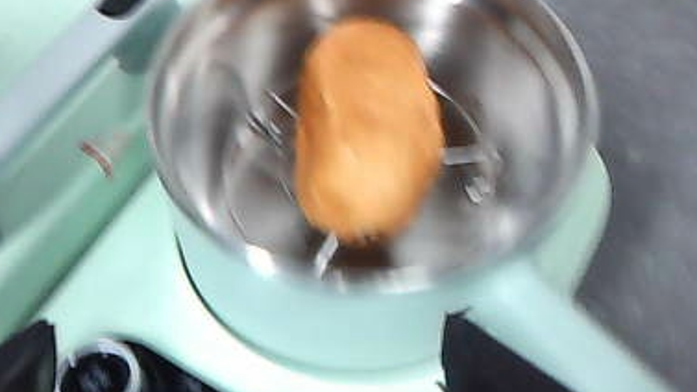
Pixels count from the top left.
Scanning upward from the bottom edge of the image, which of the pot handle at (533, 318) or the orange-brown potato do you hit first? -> The pot handle.
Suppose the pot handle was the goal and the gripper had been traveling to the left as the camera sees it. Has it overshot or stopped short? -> Overshot.
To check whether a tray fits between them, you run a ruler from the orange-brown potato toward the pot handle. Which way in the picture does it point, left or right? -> Right.
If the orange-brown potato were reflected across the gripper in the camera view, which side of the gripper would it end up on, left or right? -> Left.
